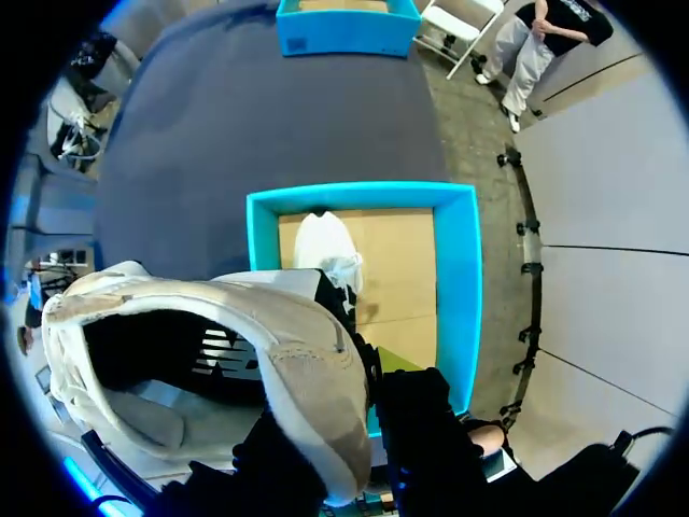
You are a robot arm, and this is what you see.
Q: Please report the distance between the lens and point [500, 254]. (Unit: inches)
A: 51.1
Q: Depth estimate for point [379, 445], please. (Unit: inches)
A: 17.5
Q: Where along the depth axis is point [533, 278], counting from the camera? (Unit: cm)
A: 136.7
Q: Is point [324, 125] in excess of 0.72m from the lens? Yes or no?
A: no
